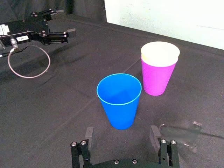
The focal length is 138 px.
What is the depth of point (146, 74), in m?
0.250
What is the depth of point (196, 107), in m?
0.257
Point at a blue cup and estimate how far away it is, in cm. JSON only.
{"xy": [119, 99], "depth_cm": 25.3}
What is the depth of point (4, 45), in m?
0.281
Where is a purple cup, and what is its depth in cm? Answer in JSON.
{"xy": [157, 78], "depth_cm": 24.4}
